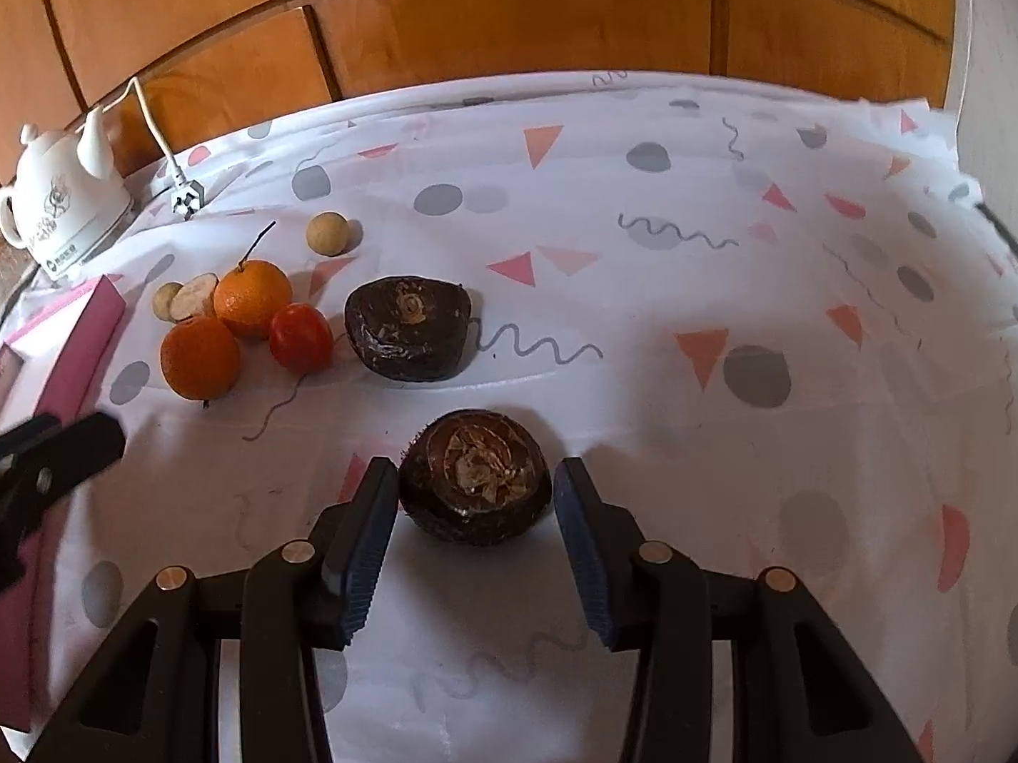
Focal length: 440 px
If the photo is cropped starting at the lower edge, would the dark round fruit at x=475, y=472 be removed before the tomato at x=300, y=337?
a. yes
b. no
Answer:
a
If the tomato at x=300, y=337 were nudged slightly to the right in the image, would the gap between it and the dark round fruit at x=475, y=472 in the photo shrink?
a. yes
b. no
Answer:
a
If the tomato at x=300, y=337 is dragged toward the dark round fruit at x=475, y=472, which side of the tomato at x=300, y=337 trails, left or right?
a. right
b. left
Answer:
b
